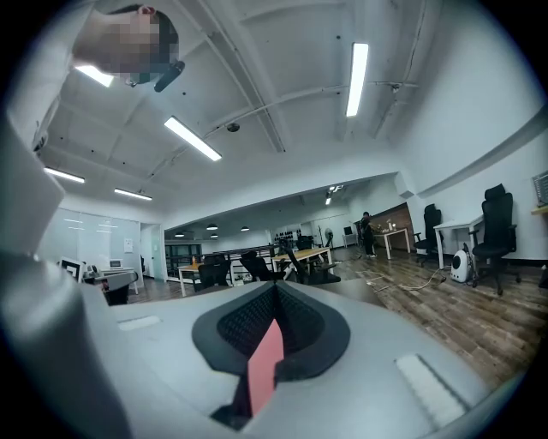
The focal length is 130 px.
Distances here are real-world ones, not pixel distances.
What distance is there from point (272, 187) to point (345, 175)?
171.2cm

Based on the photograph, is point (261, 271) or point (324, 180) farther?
point (324, 180)

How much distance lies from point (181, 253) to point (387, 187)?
797.5 cm

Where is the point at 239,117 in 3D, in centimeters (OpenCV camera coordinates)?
(-55.3, -146.8, 159.1)

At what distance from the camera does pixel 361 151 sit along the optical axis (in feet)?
8.310

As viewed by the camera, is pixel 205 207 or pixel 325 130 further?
pixel 205 207

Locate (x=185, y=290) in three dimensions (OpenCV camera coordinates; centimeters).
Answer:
(-253.2, 203.6, 284.2)

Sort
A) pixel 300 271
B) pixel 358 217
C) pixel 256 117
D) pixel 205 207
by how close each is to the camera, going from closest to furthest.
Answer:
pixel 300 271
pixel 256 117
pixel 205 207
pixel 358 217

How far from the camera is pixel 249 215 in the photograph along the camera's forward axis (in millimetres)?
5074

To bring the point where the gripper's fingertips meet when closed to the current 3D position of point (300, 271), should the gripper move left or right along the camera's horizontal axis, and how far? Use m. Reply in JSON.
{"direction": "right", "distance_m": 0.317}

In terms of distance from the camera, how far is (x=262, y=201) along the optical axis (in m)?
3.103

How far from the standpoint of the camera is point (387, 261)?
2613 mm

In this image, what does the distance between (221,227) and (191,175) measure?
7.740ft

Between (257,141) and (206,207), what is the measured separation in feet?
7.864

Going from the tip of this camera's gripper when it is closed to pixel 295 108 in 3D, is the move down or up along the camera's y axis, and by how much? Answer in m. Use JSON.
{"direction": "up", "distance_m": 2.121}

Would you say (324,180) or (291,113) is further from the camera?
(324,180)

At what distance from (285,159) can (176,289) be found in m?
4.783

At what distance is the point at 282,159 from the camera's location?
308.1cm

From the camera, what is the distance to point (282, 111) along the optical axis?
206.9 cm

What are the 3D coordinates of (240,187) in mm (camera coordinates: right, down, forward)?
(-977, -794, 3328)

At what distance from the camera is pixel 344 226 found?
4.430 m

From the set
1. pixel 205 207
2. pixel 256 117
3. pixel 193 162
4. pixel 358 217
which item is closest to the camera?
pixel 256 117

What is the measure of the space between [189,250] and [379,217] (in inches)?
299.87

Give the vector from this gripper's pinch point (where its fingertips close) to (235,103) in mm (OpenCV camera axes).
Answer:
(-708, -2047, 1658)

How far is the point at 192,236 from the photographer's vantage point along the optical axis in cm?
484.8

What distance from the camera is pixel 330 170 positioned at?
2.713 metres

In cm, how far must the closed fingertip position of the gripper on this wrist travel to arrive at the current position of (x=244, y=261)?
202.6
